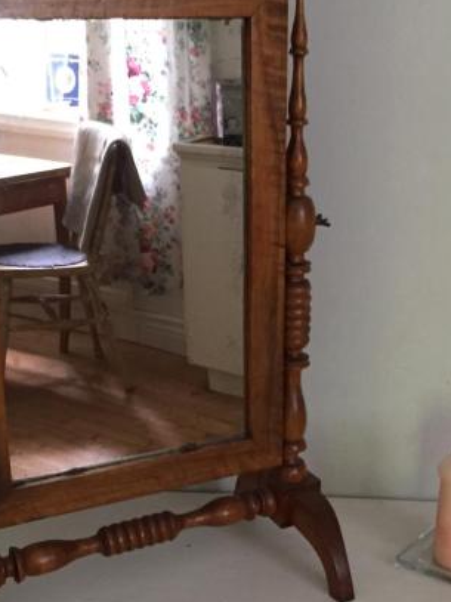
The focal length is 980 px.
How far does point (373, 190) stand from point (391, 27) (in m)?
0.20

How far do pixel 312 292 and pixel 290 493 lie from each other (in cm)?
30

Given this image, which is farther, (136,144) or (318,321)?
(318,321)

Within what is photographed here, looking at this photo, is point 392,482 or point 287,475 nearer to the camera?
point 287,475

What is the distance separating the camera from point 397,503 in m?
1.34

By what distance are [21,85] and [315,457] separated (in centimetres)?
70

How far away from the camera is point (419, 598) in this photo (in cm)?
111

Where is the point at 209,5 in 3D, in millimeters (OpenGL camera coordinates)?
(-16, 282, -957)

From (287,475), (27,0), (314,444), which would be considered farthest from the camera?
(314,444)

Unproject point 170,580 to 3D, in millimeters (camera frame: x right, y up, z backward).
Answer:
(-66, -336, -1152)

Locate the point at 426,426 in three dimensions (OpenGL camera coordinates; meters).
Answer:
(0.28, -0.17, -1.34)

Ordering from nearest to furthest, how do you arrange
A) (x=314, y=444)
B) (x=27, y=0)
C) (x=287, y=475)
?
1. (x=27, y=0)
2. (x=287, y=475)
3. (x=314, y=444)

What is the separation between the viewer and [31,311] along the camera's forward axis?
962 mm

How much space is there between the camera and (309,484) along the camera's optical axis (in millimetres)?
1143

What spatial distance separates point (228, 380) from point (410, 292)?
333 millimetres

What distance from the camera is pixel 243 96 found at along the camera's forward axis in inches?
39.0

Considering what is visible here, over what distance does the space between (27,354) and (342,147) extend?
1.66 feet

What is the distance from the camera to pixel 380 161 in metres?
1.24

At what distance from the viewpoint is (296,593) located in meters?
1.12

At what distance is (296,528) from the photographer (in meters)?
1.20

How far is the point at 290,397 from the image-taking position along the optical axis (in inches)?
43.0

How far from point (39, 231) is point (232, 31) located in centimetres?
27
